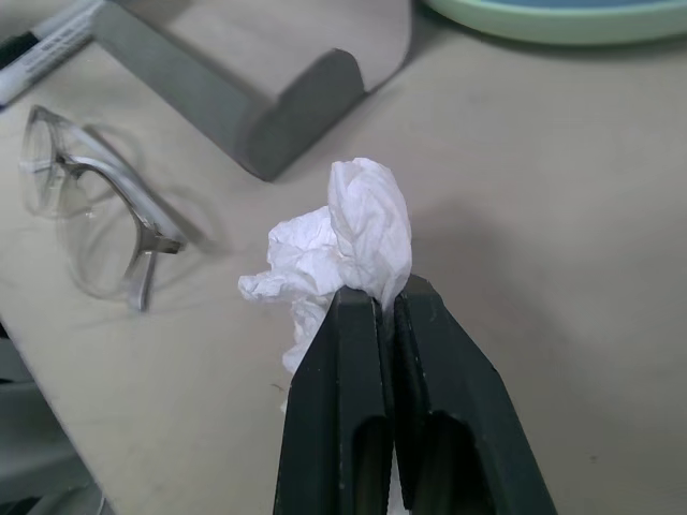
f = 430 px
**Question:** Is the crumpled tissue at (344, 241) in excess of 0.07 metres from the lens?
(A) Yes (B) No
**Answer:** (A) Yes

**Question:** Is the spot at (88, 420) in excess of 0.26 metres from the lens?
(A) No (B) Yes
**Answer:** (A) No

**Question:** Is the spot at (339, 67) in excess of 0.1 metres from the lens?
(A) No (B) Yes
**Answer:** (B) Yes

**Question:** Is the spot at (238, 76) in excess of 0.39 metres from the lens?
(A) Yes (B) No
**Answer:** (B) No

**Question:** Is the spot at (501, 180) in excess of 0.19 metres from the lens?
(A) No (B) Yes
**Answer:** (A) No

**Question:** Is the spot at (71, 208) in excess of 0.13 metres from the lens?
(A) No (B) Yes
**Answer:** (B) Yes

